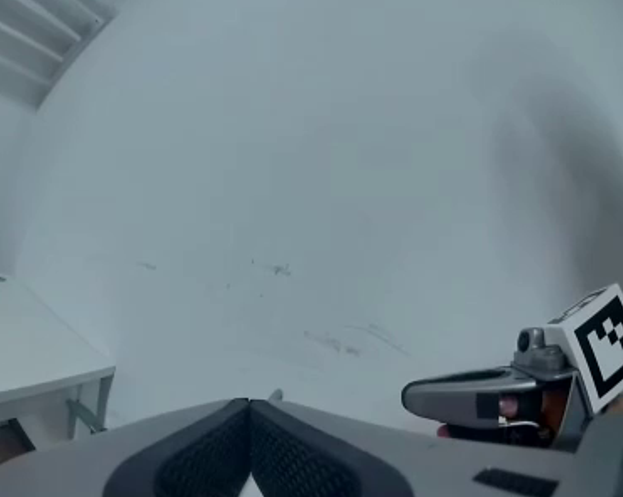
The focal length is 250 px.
Camera distance of the point at column 123, row 289 (cm)? Roughly is fine. Tell me briefly. -> That's 45 centimetres.
Looking at this photo, is the point at column 106, row 167 farther from the camera than the point at column 335, row 49? Yes or no? -> Yes
What is the distance between the camera and the point at column 235, row 178 (cm)? Roughly is fine. Tell me briefly. -> Depth: 44 centimetres.
what is distance of the point at column 29, row 388 to the camera
Use cm. Roughly is fine. Tell me briefly. -> Close to 22 centimetres.
